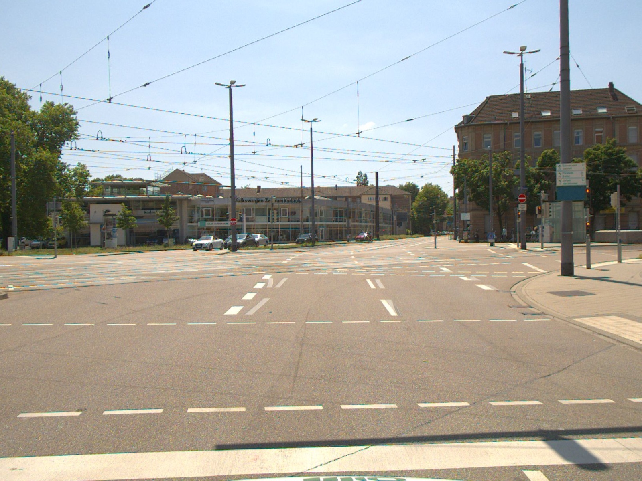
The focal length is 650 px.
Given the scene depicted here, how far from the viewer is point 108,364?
7.75 meters

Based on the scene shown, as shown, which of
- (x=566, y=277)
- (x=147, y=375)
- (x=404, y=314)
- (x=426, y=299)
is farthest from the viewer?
(x=566, y=277)

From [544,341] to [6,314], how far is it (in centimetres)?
985

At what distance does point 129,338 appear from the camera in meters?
9.72

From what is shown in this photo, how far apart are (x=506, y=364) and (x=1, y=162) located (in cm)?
6748

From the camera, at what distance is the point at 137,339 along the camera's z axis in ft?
31.8

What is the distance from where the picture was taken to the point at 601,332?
10.6m

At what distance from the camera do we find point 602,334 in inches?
409

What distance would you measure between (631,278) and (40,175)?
66053 millimetres

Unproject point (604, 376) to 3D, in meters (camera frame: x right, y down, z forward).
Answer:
(3.18, 1.45, 7.28)

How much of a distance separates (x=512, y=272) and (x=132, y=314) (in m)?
16.1

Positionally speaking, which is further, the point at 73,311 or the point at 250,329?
the point at 73,311

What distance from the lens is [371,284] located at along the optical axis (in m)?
19.8

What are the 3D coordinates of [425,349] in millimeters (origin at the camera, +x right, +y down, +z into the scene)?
(1446, 1427, 8926)

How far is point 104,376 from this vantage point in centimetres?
712

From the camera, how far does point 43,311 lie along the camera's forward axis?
13232 mm

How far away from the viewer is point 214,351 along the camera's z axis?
8.56 meters

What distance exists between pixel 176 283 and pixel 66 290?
3.33m

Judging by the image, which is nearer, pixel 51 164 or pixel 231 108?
pixel 231 108

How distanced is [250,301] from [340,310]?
2.74m

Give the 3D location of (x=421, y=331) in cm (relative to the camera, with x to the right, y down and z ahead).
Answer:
(166, 142, 1063)

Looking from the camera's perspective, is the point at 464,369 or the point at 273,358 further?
the point at 273,358

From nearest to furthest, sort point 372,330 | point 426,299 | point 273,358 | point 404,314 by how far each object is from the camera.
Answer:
point 273,358, point 372,330, point 404,314, point 426,299
